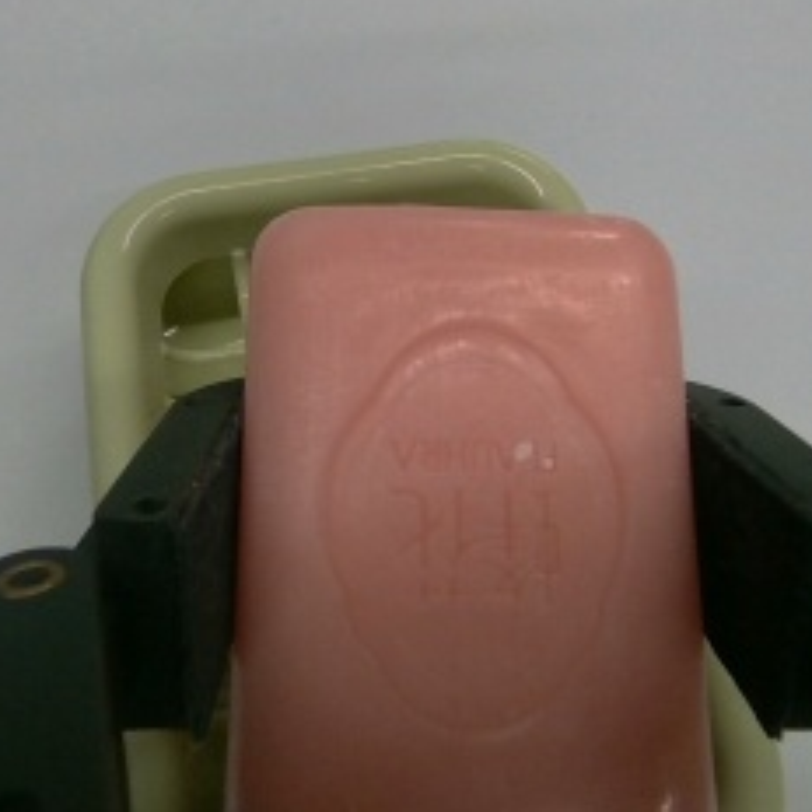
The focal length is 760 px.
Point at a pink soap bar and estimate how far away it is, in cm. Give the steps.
Pixel: (470, 638)
Edge pixels: (243, 509), (687, 509)
Apparent size = 687 − 243 = 444 px
Actual size ≈ 4.5 cm
Distance from the camera = focal length × actual size / apparent size = 760 × 4.5 / 444 = 7.7 cm
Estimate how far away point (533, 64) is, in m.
0.180
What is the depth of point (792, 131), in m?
0.178
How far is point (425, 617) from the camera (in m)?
0.070
